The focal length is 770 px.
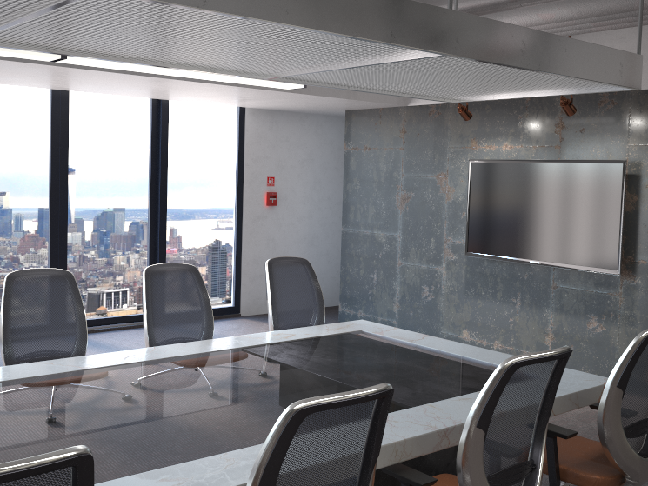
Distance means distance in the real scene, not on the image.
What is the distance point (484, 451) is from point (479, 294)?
4961mm

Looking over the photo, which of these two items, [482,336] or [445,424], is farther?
[482,336]

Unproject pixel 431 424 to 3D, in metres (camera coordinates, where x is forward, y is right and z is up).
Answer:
(3.20, 0.44, -0.74)

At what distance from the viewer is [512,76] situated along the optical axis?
4120mm

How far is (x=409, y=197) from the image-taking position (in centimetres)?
843

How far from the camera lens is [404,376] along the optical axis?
3.96 meters

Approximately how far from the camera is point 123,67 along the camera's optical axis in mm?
5148

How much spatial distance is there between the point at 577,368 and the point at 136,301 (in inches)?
185

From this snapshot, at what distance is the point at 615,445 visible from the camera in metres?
3.43

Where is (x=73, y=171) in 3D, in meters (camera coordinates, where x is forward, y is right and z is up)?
(8.00, -2.64, 0.75)

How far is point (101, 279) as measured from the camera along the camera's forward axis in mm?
8325

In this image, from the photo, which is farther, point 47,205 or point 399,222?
point 399,222

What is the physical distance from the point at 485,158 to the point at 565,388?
4115 millimetres

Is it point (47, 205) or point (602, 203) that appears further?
point (47, 205)

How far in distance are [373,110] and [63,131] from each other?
341 centimetres

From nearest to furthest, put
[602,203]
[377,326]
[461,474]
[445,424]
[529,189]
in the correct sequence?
1. [461,474]
2. [445,424]
3. [377,326]
4. [602,203]
5. [529,189]

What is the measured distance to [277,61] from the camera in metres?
3.78

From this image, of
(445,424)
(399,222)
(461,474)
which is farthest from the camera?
(399,222)

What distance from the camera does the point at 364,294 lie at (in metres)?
9.02

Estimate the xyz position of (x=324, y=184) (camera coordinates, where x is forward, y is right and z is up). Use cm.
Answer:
(1017, 0, 77)

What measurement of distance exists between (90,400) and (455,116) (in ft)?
18.1

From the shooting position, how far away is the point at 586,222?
672cm

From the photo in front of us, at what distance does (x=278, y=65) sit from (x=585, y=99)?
12.6 ft
